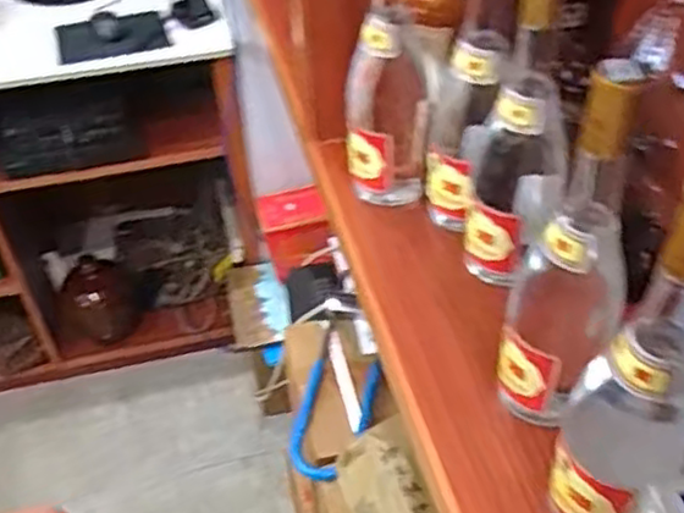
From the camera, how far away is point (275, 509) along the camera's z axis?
164.2 cm

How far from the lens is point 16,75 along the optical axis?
1576 mm

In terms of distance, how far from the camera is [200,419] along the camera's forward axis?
186.9 cm

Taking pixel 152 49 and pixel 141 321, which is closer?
pixel 152 49

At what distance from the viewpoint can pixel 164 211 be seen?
2315 millimetres

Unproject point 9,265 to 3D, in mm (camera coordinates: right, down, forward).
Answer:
(-705, 24, 1762)

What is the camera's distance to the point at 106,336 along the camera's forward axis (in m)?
1.940

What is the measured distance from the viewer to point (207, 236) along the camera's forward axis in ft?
7.343

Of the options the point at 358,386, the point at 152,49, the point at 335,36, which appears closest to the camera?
the point at 335,36

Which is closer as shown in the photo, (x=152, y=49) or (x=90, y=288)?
(x=152, y=49)

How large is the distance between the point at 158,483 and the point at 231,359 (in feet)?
1.086

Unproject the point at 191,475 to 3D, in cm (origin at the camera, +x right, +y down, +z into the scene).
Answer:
(-33.5, 48.9, 177.4)

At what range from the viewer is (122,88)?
1652 mm

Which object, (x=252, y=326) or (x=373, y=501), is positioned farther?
(x=252, y=326)

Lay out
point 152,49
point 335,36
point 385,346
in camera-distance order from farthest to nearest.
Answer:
point 152,49
point 335,36
point 385,346

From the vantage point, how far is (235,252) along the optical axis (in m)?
1.927

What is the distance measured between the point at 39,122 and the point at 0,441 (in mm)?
759

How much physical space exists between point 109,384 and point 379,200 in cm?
136.3

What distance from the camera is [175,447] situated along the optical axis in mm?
1831

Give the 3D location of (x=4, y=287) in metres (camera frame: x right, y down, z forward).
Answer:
(-0.710, 0.070, 1.742)

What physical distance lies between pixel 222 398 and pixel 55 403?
0.398 metres

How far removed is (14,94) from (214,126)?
1.184 ft

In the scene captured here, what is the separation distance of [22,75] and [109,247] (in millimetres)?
843
